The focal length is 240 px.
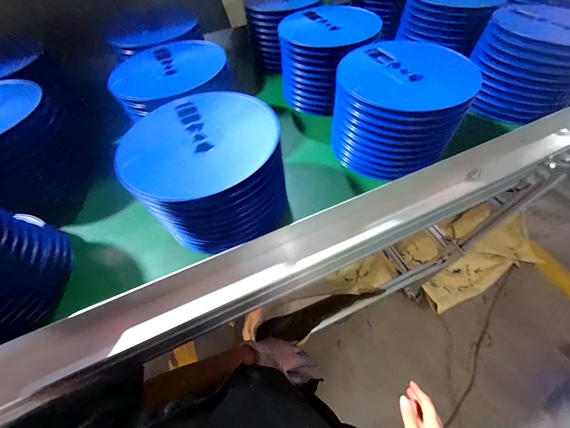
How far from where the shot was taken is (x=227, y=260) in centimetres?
29.4

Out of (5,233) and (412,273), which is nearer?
(5,233)

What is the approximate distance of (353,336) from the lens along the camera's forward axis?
1367 mm

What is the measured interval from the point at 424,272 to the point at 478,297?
0.717 m

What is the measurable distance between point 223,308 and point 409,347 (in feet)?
4.620

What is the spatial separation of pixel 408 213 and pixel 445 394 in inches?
53.83

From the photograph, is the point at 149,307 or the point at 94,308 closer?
the point at 94,308

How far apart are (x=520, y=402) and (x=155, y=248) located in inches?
74.42

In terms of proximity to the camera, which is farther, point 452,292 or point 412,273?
point 452,292

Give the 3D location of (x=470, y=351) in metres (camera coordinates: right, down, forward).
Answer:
(0.956, 0.705, 1.244)

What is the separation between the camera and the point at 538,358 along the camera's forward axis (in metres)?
1.283

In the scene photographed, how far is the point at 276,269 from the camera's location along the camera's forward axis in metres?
0.294

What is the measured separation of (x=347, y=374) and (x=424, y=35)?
132.0cm

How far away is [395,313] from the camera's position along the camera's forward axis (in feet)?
4.510

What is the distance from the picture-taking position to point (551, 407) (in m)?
1.161

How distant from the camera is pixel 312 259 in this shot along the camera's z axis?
0.302 meters

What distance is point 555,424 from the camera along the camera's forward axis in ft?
3.686

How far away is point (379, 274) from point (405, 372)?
51.3cm

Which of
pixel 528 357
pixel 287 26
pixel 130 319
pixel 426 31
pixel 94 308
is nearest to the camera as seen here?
pixel 94 308

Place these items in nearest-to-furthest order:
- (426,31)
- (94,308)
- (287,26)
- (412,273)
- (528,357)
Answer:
(94,308) < (287,26) < (426,31) < (412,273) < (528,357)

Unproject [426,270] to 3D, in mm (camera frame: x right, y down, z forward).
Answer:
(586, 234, 1003)

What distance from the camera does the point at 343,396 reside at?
102.7 centimetres

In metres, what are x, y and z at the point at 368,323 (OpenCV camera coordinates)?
(0.476, 0.624, 1.387)
